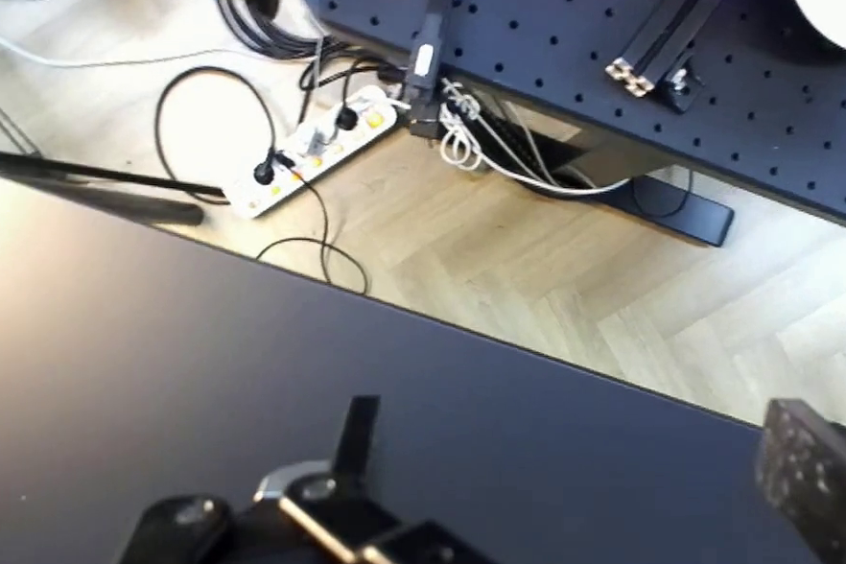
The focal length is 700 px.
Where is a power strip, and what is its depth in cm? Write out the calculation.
Position in the image: (318, 147)
Edge pixels: (295, 131), (324, 174)
Size in pixels = sqrt((324 - 295)**2 + (174 - 131)**2) = 52 px
Physical size ~ 8.5 cm
Distance = focal length * physical size / size in pixels = 700 * 8.5 / 52 = 114.4 cm
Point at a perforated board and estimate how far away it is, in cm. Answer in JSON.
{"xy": [800, 121], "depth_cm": 49.4}
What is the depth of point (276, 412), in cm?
52.2
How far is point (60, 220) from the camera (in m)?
0.50
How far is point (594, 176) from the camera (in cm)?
111.9
